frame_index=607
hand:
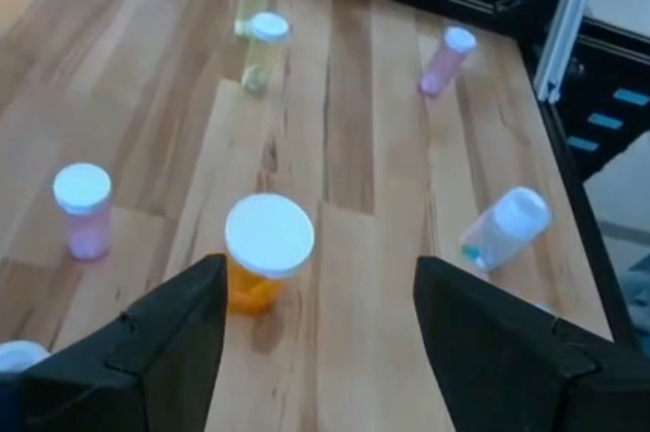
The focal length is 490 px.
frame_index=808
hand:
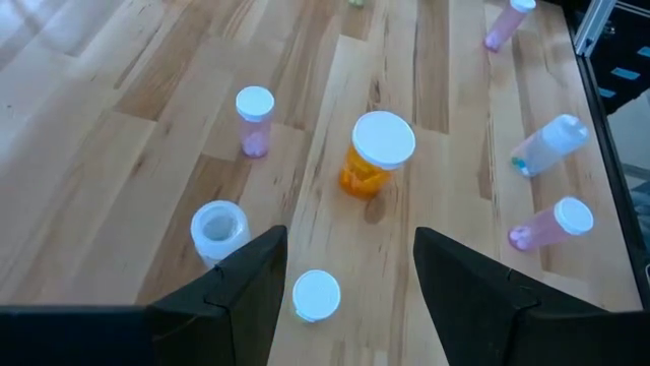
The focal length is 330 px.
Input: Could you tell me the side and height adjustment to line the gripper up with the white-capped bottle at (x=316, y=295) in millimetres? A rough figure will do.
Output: 16 millimetres left and 62 millimetres down.
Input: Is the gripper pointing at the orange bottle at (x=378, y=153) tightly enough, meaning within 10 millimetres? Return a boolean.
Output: False
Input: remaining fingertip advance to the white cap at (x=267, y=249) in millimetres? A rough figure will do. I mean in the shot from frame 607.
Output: 117 millimetres.
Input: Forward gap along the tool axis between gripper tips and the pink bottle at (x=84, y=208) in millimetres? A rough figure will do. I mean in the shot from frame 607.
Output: 118 millimetres.
